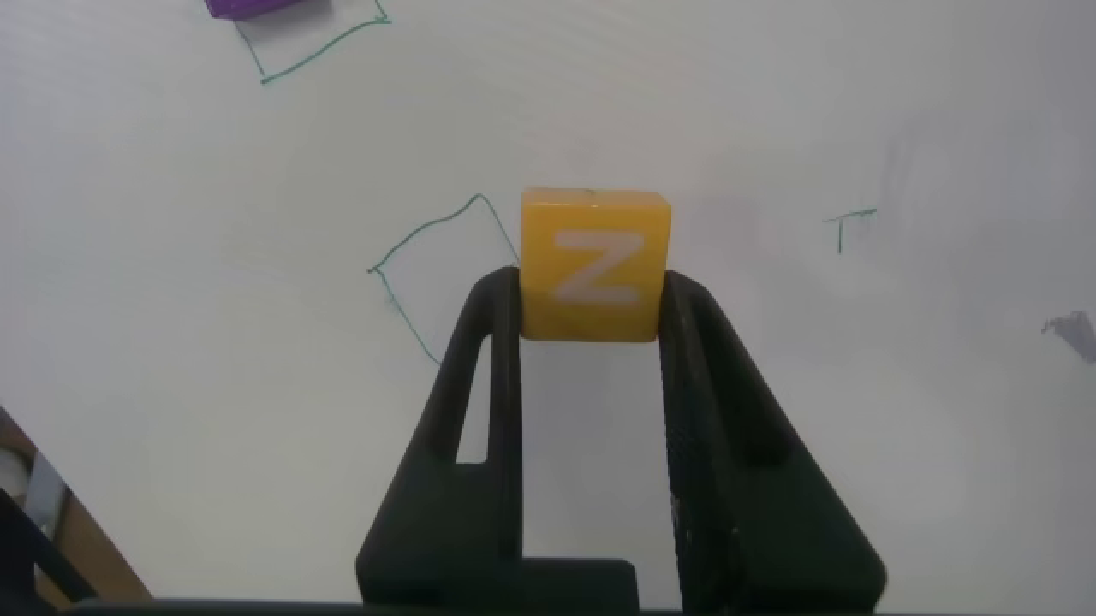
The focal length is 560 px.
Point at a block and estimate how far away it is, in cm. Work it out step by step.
Location: (595, 231)
Edges: (592, 339), (596, 190)
Size in the image = √((596 − 592)² + (339 − 190)²) = 149 px
Real size ≈ 3.2 cm
Depth = focal length × real size ÷ size in the image = 560 × 3.2 ÷ 149 = 12.0 cm
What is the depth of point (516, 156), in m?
0.18
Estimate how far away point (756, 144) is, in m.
0.18
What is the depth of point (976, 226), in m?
0.20
